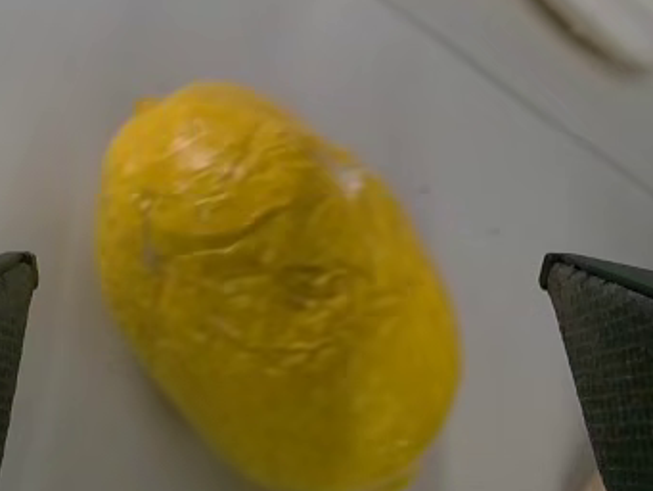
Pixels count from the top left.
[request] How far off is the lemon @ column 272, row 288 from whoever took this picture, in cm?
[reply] The z-distance from the camera to the lemon @ column 272, row 288 is 11.9 cm.
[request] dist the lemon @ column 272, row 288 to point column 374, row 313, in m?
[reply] distance from the lemon @ column 272, row 288 to point column 374, row 313 is roughly 0.017 m
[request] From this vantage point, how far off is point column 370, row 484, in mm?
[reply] The distance from the camera to point column 370, row 484 is 127 mm.
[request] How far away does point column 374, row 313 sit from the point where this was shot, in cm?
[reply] In this image, the depth of point column 374, row 313 is roughly 12.4 cm.
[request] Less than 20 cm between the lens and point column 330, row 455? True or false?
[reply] true
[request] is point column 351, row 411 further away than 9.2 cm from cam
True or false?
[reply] true
